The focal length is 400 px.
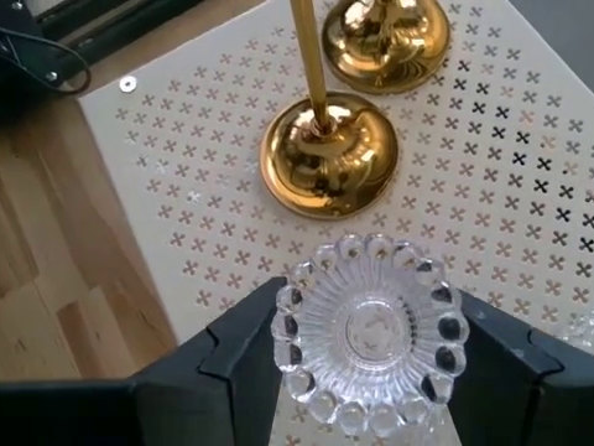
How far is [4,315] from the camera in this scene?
0.374 m

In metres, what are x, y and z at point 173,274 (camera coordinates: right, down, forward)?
(-0.057, 0.024, 0.192)

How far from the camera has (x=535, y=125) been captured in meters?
0.183

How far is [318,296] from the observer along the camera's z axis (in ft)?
0.276

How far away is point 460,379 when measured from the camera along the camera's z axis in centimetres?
7.9

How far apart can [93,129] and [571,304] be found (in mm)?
248

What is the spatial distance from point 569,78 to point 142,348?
13.89 inches

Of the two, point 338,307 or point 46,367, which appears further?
point 46,367

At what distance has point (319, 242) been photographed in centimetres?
18.5

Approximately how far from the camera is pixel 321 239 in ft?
0.607

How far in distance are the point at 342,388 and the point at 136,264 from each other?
0.326 m

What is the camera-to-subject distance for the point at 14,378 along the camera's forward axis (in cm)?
35.5

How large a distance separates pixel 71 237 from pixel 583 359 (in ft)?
1.356

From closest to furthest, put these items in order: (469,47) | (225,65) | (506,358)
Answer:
1. (506,358)
2. (469,47)
3. (225,65)

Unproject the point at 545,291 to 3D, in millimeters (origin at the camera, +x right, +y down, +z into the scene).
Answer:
(105, 29, 163)

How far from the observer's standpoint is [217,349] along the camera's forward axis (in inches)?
2.63

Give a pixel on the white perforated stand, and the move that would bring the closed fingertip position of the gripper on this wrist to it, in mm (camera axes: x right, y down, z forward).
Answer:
(563,186), offset (103, -36, 65)
